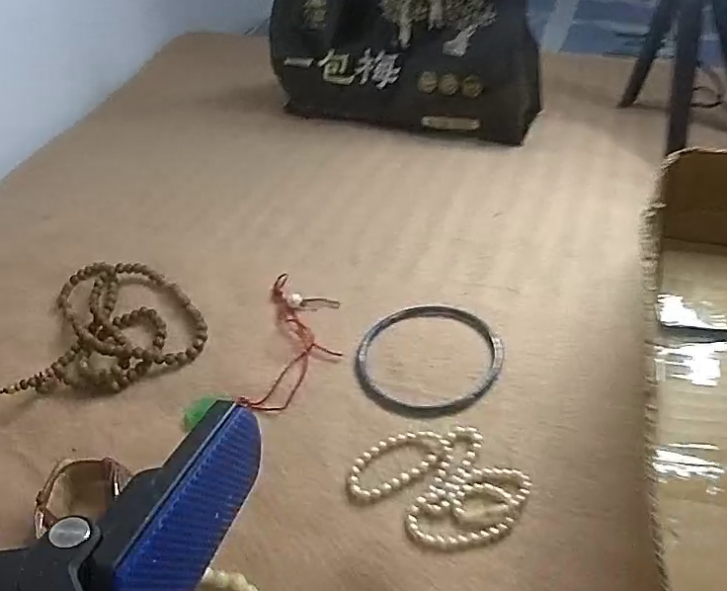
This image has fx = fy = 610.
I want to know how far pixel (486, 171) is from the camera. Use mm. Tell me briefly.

In camera coordinates, pixel (486, 171) has a depth of 428 mm.

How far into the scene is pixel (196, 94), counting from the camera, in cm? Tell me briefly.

From the lens, pixel (196, 94) is about 60.9 cm away.

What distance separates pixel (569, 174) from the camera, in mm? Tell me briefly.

The distance from the camera to pixel (569, 174) is 413 mm.

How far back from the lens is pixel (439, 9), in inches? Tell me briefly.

The camera is separated from pixel (439, 9) by 16.8 in.

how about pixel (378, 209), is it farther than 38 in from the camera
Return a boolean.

false

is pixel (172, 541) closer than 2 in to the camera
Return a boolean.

false

